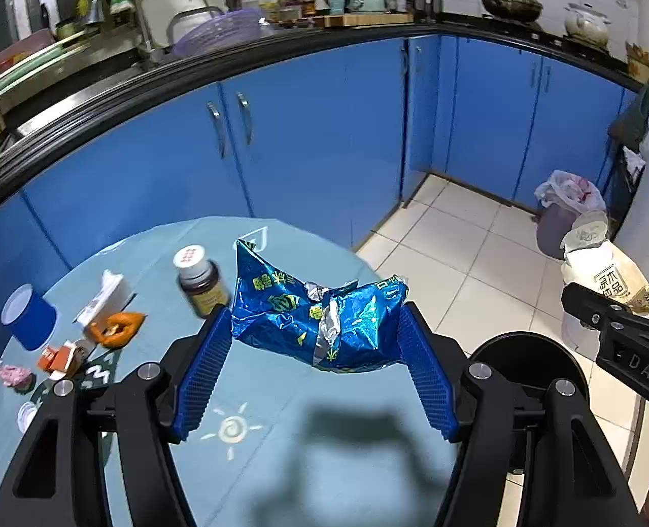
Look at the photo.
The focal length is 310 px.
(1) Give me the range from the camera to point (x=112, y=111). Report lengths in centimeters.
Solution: 33.2 cm.
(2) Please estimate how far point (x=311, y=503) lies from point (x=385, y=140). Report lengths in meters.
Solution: 1.043 m.
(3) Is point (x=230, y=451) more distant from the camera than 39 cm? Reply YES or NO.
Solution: NO.
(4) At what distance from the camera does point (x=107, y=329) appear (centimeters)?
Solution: 27.9 cm.
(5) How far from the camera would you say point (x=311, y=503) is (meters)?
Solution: 0.177 m.
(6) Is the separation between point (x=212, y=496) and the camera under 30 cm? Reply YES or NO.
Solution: YES.
